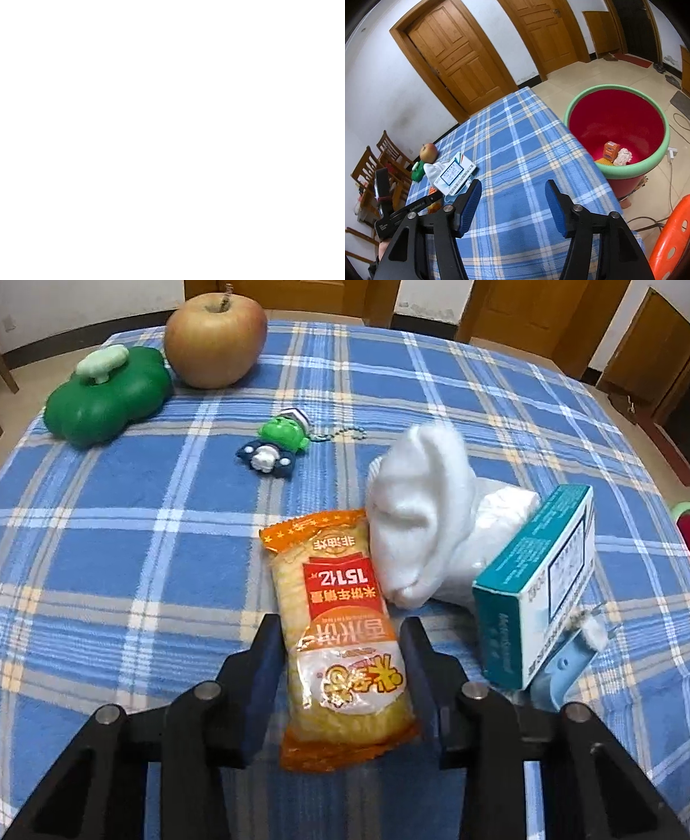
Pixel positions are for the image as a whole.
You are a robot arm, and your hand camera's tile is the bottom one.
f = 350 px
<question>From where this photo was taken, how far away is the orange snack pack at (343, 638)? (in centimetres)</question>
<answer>about 10.9 centimetres</answer>
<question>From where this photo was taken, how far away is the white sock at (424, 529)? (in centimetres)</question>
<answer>about 10.5 centimetres</answer>
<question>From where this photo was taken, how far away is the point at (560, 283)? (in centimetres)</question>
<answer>about 126.0 centimetres</answer>
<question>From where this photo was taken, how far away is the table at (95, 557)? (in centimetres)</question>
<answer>about 13.2 centimetres</answer>
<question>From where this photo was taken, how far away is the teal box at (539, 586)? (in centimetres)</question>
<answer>about 10.5 centimetres</answer>
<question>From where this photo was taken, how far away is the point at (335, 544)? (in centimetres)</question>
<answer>about 13.0 centimetres</answer>
